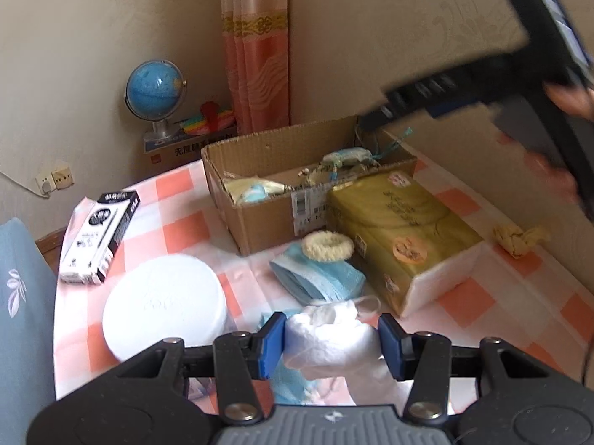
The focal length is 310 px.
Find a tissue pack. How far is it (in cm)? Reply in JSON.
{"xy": [415, 250], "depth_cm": 25.1}
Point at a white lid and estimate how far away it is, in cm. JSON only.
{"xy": [174, 295], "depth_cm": 19.8}
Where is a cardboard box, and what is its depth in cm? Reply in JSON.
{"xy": [274, 155], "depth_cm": 40.1}
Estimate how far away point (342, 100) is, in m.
0.647
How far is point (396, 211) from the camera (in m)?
0.283
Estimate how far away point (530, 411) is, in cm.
5.2
